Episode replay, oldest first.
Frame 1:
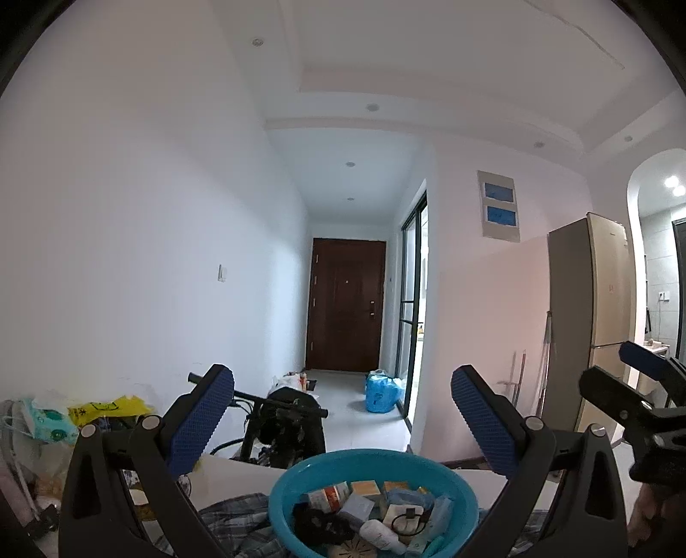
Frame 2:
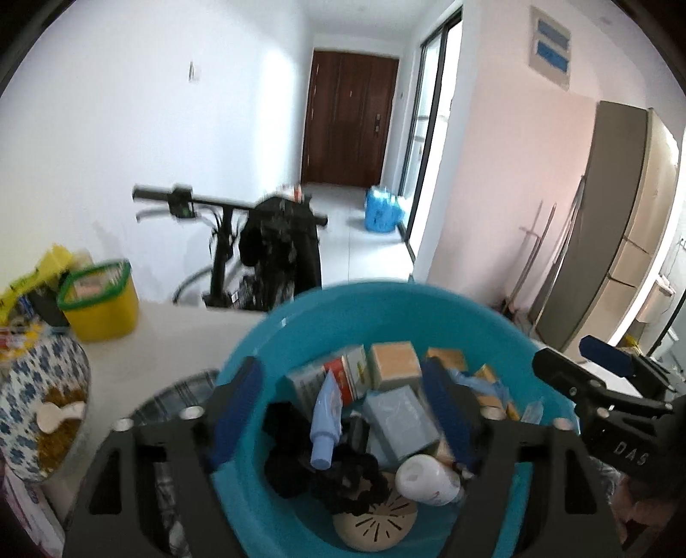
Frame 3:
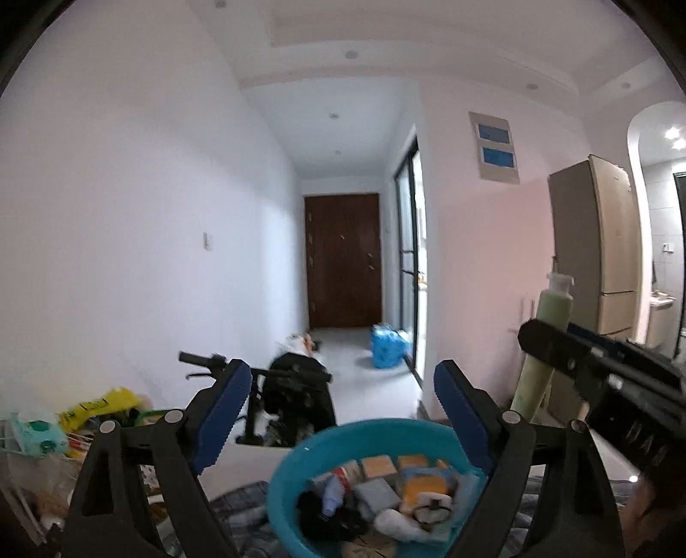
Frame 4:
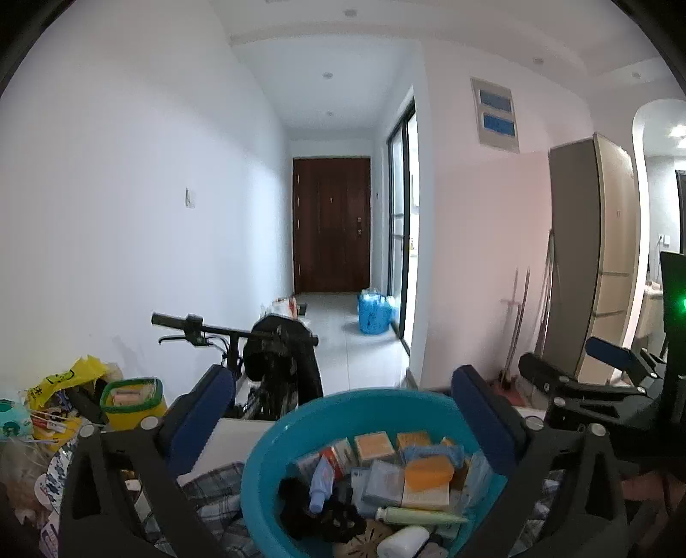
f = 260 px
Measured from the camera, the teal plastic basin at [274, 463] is 0.3 metres away.
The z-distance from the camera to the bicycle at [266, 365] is 1.1 metres.
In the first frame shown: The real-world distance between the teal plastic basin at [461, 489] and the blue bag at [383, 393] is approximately 2.4 metres.
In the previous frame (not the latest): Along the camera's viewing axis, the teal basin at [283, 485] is 0.3 metres out.
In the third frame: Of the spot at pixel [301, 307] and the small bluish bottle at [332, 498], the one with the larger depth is the spot at pixel [301, 307].
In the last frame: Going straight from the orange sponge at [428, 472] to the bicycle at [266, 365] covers 1.0 metres.
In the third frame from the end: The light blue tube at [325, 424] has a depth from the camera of 0.2 metres.
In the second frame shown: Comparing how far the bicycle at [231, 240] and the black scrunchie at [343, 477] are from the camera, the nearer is the black scrunchie.
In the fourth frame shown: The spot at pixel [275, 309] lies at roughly 2.6 metres from the camera.
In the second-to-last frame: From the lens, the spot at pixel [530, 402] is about 0.1 metres away.
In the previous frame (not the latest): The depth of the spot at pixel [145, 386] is 0.7 metres.
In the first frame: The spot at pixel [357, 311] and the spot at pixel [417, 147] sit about 2.8 metres from each other.
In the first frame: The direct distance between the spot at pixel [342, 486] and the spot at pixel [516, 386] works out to 1.5 metres.
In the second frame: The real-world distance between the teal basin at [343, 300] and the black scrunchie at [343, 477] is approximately 0.2 metres.
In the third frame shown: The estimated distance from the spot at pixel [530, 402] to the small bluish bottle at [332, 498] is 0.3 metres.
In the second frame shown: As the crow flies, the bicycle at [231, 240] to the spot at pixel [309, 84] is 3.6 metres.
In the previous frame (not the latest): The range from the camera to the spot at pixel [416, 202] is 2.3 metres.
